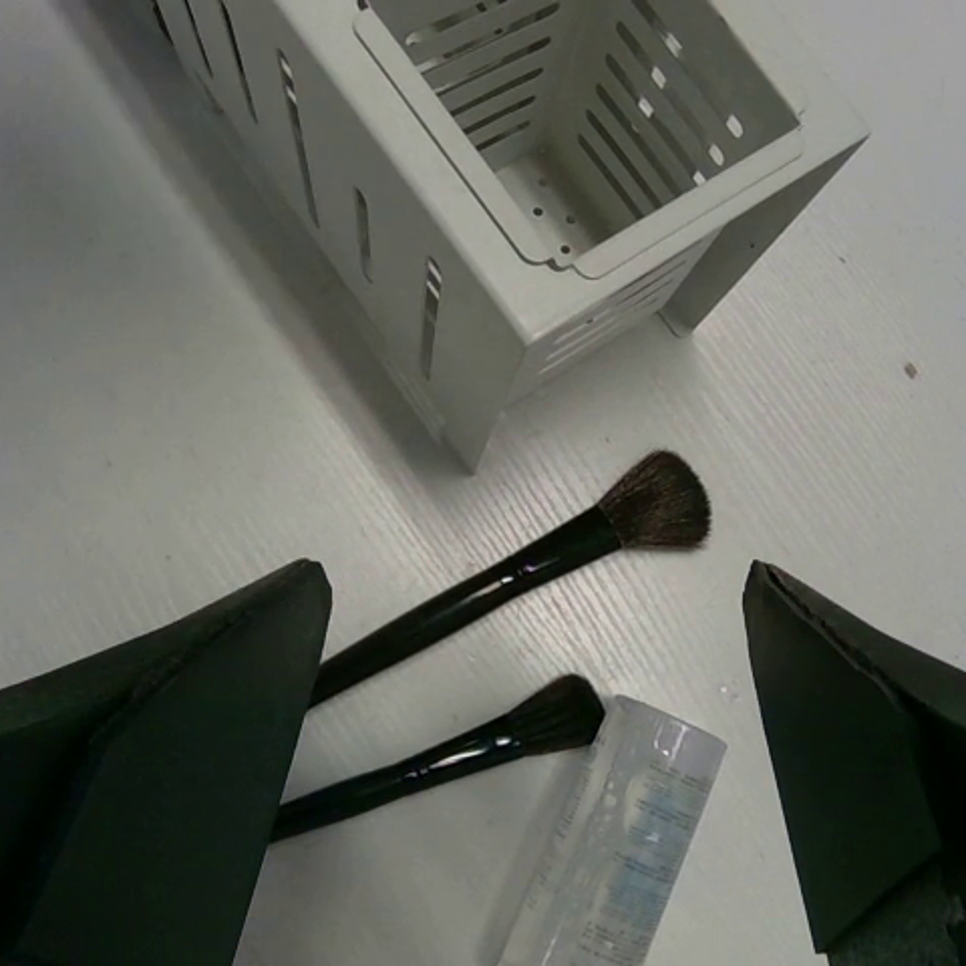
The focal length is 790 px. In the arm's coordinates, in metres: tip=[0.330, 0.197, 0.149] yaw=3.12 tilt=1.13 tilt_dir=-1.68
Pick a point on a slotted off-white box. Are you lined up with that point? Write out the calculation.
Slotted off-white box: at (447, 282)
Going straight down, the gripper lands at: (473, 629)
Offset right in the picture: about -0.019 m
Offset up in the picture: about 0.071 m
Picture right, in the arm's axes = (cos(yaw), sin(yaw)) = (cos(3.12), sin(3.12)) = (-1.000, 0.022)
Picture up, in the arm's axes = (-sin(yaw), cos(yaw)) = (-0.022, -1.000)
Move = offset right * picture right + offset up * picture up = -0.019 * (-1.000, 0.022) + 0.071 * (-0.022, -1.000) = (0.017, -0.071) m
Target = tip + move = (0.330, 0.197) + (0.017, -0.071) = (0.347, 0.126) m
Length of the move = sqrt(0.017^2 + (-0.071)^2) = 0.073 m
Lined up (within 0.02 m)? 0.073 >= 0.02, so no
